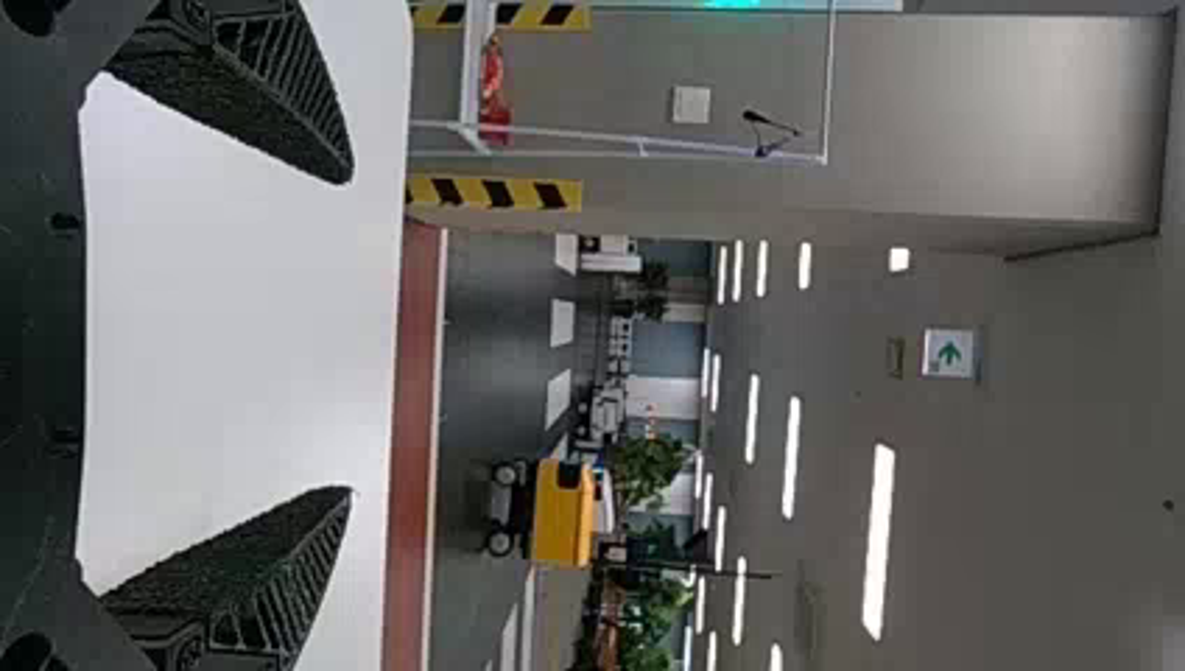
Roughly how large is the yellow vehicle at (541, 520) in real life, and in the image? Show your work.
Real size ≈ 73.2 cm
Edges: (538, 561), (547, 458)
Size in the image = √((547 - 538)² + (561 - 458)²) = 103 px
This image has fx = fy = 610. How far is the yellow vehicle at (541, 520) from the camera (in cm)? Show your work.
Depth = focal length × real size / size in the image = 610 × 73.2 / 103 = 433.5 cm
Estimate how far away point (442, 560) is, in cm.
364.7
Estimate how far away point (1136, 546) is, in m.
1.983
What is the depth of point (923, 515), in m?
3.450
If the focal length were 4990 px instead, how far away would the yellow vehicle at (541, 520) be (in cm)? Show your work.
Depth = focal length × real size / size in the image = 4990 × 73.2 / 103 = 3546.3 cm
